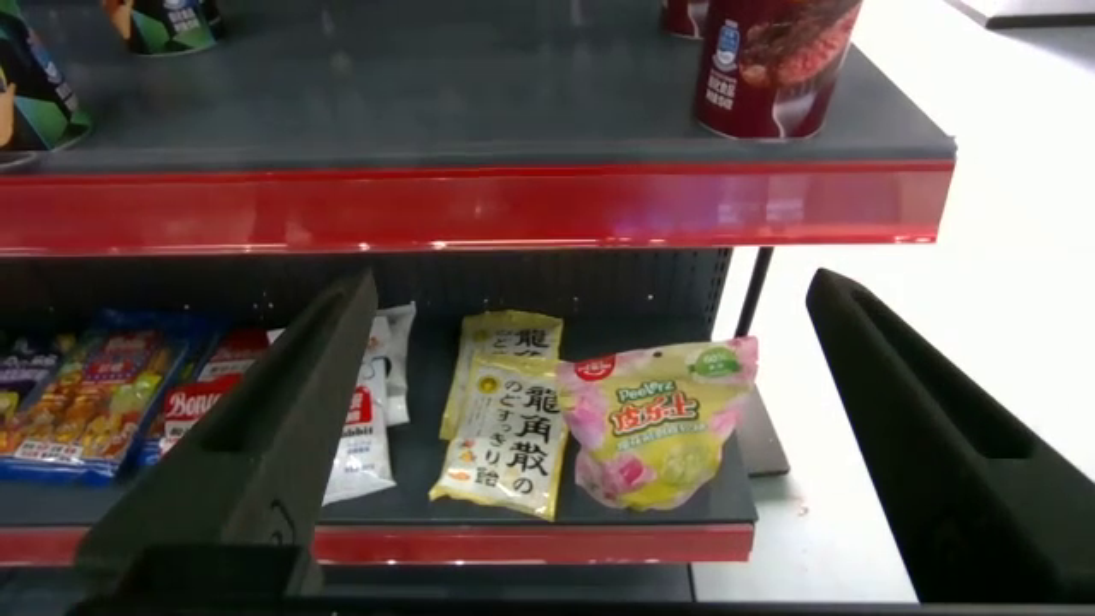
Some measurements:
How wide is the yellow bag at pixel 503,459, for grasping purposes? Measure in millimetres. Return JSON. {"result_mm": 118}
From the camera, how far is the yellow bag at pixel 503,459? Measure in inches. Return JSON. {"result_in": 24.0}
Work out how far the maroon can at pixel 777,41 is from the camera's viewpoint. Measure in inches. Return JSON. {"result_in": 9.5}
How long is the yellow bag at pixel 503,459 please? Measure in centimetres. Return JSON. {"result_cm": 18.0}
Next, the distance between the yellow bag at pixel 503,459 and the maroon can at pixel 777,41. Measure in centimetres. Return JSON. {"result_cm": 48.2}
